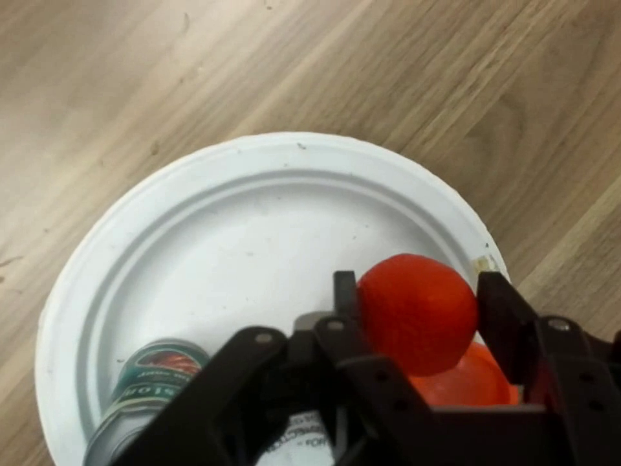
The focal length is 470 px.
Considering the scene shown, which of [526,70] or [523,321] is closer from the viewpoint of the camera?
[523,321]

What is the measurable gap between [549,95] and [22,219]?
253 mm

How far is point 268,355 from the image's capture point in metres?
0.111

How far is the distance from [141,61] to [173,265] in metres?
0.090

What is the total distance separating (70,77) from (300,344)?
0.529 feet

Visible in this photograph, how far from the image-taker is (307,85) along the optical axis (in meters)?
0.219

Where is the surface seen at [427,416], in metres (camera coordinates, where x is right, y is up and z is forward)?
(0.021, -0.033, 0.084)

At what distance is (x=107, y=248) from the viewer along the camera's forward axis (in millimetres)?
198

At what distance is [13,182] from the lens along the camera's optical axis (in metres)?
0.210

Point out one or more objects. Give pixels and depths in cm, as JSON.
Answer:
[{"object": "red ball", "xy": [418, 316], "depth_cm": 14.6}, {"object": "plate", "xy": [305, 152], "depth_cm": 19.9}]

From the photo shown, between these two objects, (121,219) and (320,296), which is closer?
(121,219)

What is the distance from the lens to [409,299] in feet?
0.482

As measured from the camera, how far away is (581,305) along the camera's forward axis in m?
0.250

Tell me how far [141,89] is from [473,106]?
0.154 metres

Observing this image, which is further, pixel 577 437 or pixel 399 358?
pixel 399 358

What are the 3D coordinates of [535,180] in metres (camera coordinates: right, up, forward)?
(0.115, 0.027, 0.238)

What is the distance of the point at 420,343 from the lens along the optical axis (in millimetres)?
148

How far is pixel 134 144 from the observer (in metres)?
0.214
